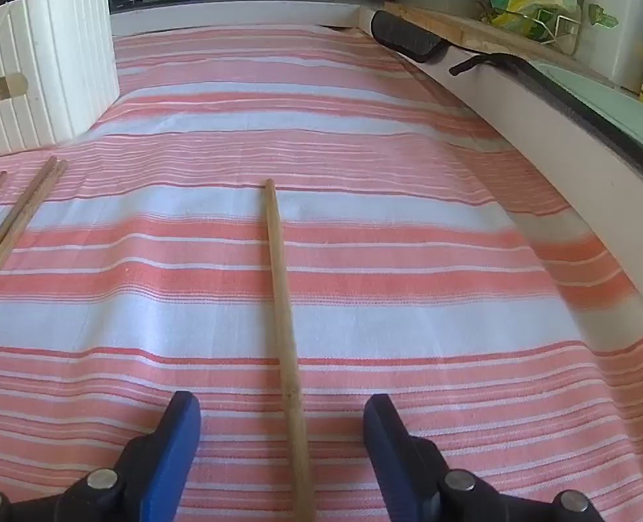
How far off is the point at (x=50, y=183) from whoever took this picture in millimetres? Around 210mm.
How far off is the point at (x=278, y=373) from whoever took this picture in millimetres? Around 130mm.
How far off is the point at (x=343, y=184) from whoever took this picture in millimetres? Around 222mm.
How far off is the point at (x=545, y=376) from whoever took this picture in millimetres? Around 134mm.
How far off is the point at (x=14, y=500) from whoever took this picture in millimetres? Around 78mm.
